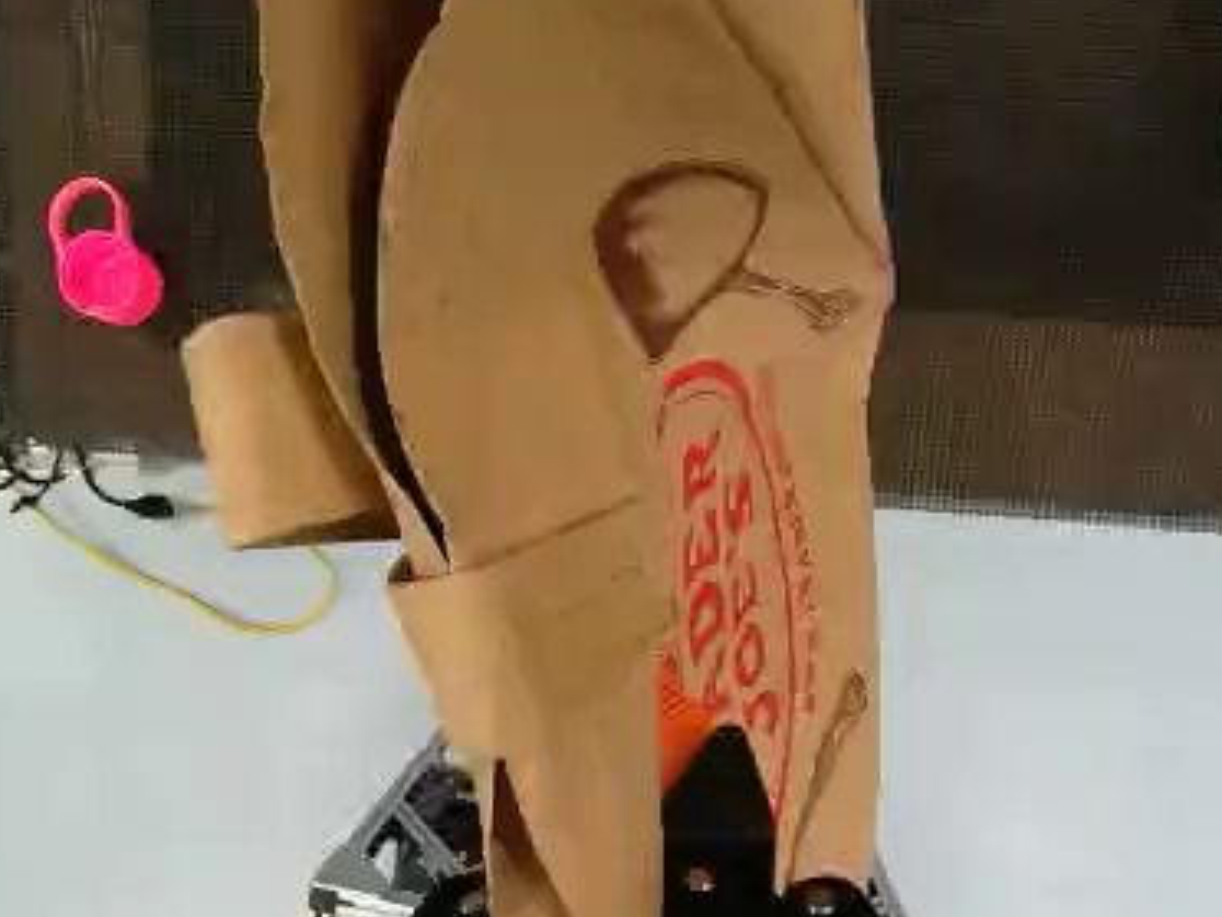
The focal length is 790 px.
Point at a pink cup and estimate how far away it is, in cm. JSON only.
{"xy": [110, 281], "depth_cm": 46.2}
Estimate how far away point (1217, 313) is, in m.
0.459
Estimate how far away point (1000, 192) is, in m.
0.453
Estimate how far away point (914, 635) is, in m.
1.183
